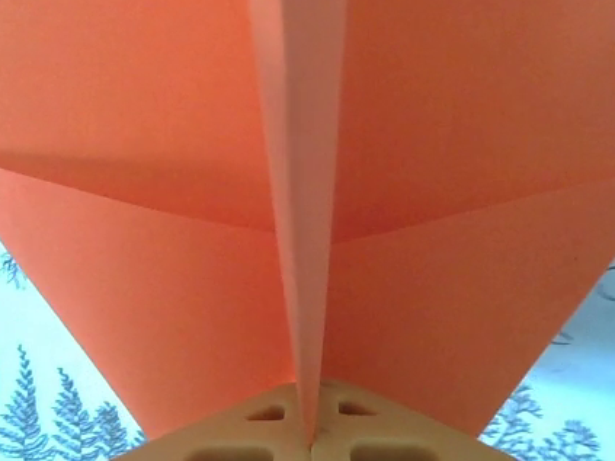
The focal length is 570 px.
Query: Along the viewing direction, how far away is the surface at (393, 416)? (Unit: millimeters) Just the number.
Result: 80
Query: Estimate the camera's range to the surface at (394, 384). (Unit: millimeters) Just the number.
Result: 89
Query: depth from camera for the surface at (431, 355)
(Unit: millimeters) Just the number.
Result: 87
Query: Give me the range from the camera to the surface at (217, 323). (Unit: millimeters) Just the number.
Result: 87
